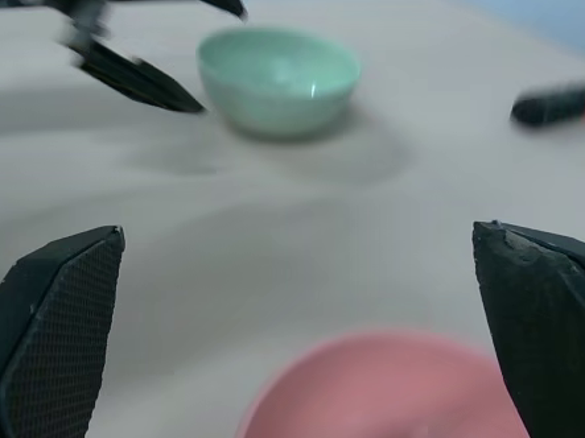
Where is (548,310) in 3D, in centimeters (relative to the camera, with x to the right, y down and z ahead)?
(3.7, 1.3, 7.9)

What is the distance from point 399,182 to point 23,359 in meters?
0.365

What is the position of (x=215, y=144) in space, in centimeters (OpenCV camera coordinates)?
(-5.9, -5.7, 39.5)

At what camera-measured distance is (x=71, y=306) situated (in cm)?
7.4

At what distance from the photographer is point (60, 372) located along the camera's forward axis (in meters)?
0.069

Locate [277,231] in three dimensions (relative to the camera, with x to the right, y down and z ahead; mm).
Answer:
(-10, 8, 336)

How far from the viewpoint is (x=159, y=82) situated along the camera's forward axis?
0.295 m

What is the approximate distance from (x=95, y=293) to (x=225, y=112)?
32.7 centimetres

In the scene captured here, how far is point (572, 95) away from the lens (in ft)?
1.628

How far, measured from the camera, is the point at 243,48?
1.387 feet

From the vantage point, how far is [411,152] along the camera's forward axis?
43.9cm

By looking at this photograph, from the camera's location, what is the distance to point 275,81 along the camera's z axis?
44.5cm

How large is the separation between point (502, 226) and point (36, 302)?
0.257ft

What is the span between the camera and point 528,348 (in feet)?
0.279

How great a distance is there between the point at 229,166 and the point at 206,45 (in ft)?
0.341

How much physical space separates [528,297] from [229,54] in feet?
1.224

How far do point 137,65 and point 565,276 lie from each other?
0.866 ft

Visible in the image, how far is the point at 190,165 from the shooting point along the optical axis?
0.370m
